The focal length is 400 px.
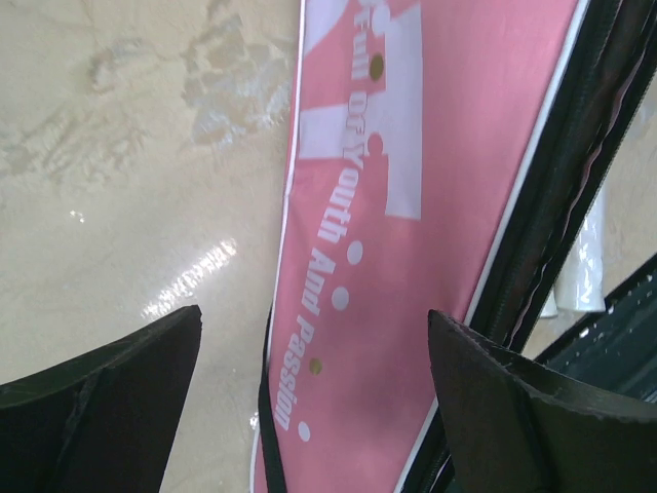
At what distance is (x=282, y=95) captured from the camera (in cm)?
27.0

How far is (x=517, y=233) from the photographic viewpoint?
0.12m

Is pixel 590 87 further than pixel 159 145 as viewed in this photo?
No

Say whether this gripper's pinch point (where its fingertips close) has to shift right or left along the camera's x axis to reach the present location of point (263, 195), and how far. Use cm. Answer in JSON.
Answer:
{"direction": "left", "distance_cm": 4.1}

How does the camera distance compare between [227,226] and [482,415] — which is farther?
[227,226]

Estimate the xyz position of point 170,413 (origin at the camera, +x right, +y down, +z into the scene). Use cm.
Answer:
(-4.9, 4.9, 11.9)

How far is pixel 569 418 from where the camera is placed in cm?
6.0

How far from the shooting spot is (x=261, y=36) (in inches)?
10.60

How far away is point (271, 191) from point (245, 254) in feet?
0.15

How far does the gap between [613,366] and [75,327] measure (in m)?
0.37

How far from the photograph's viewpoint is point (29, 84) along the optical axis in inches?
10.65

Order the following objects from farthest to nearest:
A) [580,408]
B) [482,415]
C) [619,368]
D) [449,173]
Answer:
[619,368], [449,173], [482,415], [580,408]

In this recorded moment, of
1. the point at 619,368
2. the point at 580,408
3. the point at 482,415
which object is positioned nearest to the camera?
the point at 580,408

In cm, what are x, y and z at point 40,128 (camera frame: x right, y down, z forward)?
(-20.2, -8.3, 27.1)

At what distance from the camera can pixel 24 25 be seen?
0.885 ft

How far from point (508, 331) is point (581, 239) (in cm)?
15.6

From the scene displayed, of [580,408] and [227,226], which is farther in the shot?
[227,226]

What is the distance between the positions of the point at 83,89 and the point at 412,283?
0.861 feet

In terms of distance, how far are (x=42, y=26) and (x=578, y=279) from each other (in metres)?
0.39

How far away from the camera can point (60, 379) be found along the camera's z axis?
0.08 m

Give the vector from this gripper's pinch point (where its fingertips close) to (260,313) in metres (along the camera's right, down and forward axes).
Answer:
(-0.043, 0.019, 0.126)

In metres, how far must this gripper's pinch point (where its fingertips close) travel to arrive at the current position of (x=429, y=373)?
0.05

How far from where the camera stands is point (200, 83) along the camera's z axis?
0.27 meters

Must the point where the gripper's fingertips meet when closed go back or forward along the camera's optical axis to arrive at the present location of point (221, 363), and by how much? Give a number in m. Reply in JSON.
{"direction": "forward", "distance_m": 0.126}

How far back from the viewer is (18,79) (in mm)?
270

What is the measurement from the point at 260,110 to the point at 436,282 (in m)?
0.19

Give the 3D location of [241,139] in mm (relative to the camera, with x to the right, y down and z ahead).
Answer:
(-63, -75, 271)
